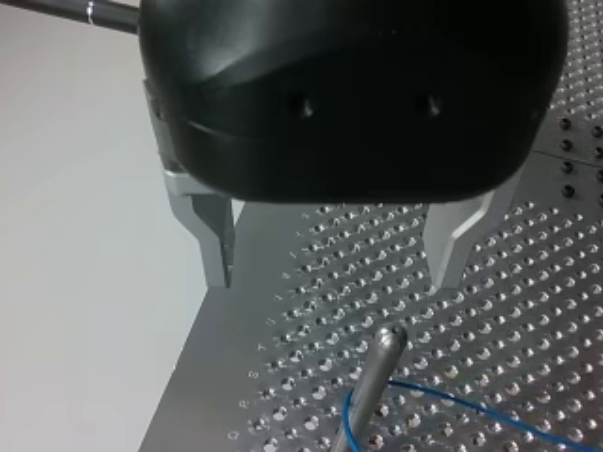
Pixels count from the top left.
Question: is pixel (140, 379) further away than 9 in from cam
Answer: Yes.

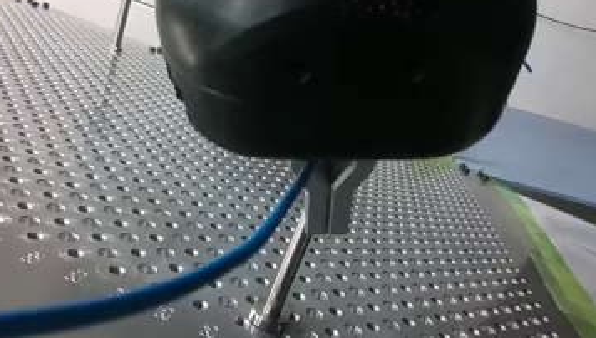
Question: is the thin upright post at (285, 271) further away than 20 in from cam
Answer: No.

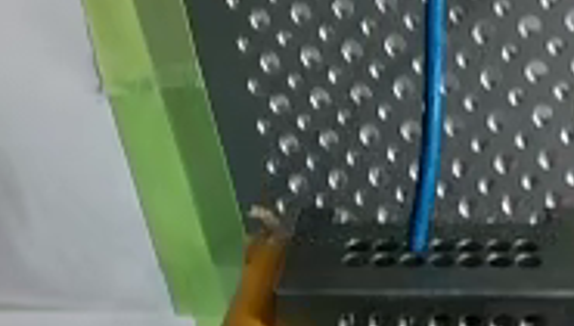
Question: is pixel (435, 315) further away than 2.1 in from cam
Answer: Yes.

